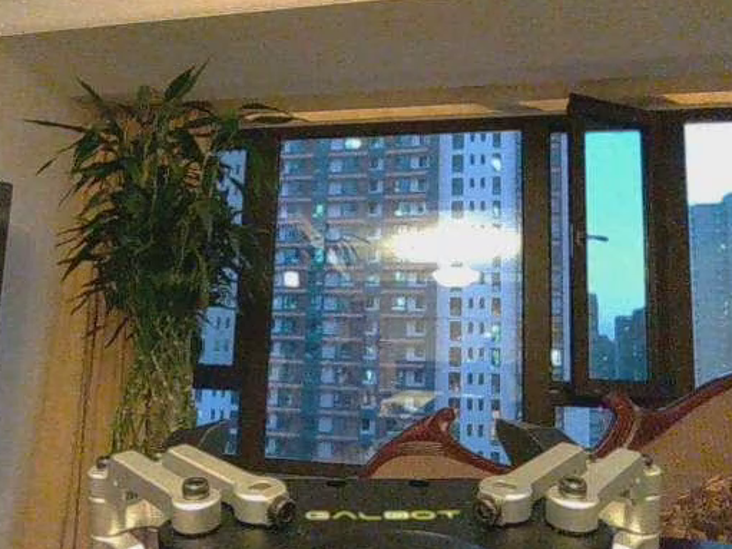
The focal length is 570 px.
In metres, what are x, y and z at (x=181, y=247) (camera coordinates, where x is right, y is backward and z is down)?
(-0.626, -1.880, -0.092)

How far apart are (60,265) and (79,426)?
0.705 m

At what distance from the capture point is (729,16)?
1964 mm

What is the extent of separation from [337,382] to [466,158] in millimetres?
1259

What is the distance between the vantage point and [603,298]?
2.567 meters

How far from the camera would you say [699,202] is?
2617 mm

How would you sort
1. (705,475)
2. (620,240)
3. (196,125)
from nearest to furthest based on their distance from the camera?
1. (705,475)
2. (196,125)
3. (620,240)

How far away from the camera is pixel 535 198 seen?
2.733 m

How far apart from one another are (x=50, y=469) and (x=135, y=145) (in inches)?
55.07

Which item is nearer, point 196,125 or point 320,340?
point 196,125

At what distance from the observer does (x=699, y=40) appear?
210.9 cm

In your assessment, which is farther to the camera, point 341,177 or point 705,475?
point 341,177

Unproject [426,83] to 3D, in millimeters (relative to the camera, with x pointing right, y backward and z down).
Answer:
(248, -2421, -799)

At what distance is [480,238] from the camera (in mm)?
2748

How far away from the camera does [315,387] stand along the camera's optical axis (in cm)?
272.9

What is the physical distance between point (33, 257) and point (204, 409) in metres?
1.030

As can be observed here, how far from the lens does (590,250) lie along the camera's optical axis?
8.520ft

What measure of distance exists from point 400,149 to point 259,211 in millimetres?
772

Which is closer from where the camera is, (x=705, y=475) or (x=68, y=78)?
(x=705, y=475)

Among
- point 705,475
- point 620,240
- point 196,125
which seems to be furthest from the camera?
point 620,240

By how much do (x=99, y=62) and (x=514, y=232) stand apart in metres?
1.952

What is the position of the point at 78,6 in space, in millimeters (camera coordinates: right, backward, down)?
(-1045, -2021, -971)

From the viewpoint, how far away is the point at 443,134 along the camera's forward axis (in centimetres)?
284.3
